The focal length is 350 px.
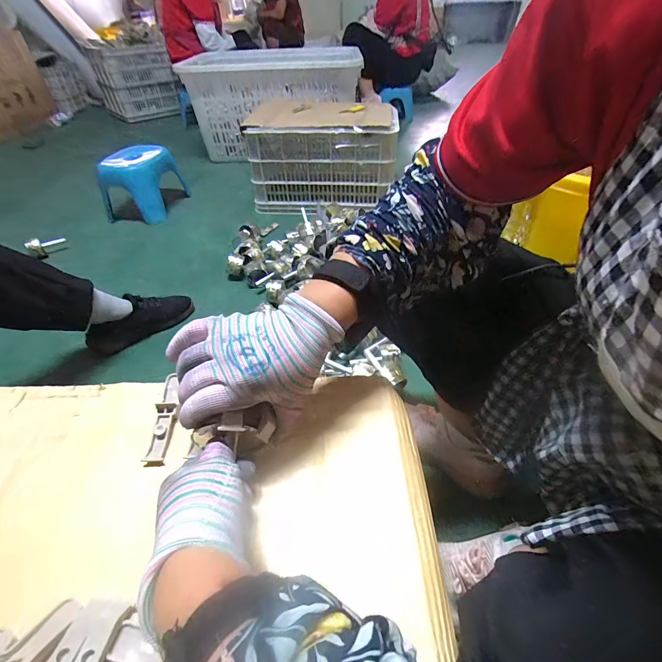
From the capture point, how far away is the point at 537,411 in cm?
40.2

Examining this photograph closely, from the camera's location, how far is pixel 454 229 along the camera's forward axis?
1.078 ft

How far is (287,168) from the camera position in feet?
4.00

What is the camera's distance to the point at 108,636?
0.23 m

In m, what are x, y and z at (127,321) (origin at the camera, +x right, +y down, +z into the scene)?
(-0.472, -0.022, 0.814)

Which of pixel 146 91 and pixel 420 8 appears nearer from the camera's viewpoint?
pixel 420 8

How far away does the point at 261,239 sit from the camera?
114.6cm

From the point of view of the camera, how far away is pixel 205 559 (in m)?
0.18

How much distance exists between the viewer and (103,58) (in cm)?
203.4

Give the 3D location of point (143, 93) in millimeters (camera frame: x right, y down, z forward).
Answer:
(-1189, -1511, 2232)

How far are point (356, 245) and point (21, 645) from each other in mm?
373

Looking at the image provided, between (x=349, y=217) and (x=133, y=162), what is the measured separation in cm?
78.5

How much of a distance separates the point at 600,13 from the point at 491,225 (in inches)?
6.13

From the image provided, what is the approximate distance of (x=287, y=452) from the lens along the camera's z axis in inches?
13.01

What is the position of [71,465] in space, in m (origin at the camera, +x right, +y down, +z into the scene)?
(-0.245, 0.127, 0.331)

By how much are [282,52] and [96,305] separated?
177.1 centimetres

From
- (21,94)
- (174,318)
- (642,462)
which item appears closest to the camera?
(642,462)

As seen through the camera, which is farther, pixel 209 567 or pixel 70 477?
pixel 70 477

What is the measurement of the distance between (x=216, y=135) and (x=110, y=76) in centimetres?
103.2

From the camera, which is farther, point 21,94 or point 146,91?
point 146,91

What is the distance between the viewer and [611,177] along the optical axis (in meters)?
0.21

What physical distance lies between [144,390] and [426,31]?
8.521 ft

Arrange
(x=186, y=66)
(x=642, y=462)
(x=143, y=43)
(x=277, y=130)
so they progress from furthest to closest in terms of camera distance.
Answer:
1. (x=143, y=43)
2. (x=186, y=66)
3. (x=277, y=130)
4. (x=642, y=462)
